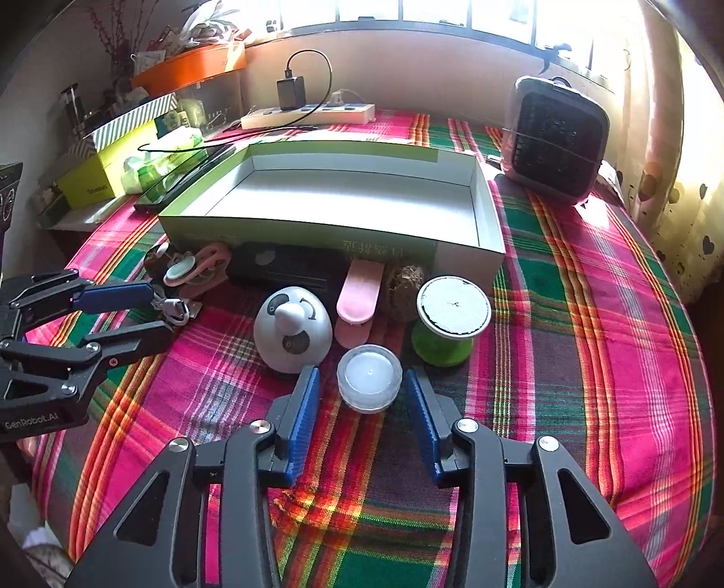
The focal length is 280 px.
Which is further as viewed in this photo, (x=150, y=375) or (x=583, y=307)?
(x=583, y=307)

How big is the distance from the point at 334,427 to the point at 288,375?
0.112 ft

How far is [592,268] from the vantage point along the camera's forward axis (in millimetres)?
175

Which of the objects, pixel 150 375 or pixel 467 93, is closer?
pixel 150 375

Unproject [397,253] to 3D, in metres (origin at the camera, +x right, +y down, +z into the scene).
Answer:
(0.020, -0.027, 0.149)

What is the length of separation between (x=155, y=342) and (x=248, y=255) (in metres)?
0.073

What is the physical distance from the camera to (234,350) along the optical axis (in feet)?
0.454

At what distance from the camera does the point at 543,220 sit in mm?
214

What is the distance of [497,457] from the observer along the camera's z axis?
6.1 centimetres

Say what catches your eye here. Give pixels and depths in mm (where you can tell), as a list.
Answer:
- small heater [554, 141]: 193 mm
- pink clip [357, 301]: 128 mm
- white panda-faced dome [292, 333]: 122 mm
- power strip [347, 115]: 384 mm
- small clear round jar [369, 383]
- open box [317, 226]: 145 mm

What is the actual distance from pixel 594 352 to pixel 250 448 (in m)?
0.190

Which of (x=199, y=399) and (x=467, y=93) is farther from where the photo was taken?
(x=467, y=93)

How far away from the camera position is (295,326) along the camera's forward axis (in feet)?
0.402

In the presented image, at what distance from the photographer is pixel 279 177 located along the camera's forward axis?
0.847 ft

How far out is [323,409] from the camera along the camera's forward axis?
4.68 inches

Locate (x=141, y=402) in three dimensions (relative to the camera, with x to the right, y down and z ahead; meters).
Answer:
(-0.124, 0.057, 0.115)

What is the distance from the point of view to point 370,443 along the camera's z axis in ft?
0.358

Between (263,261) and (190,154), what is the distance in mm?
331
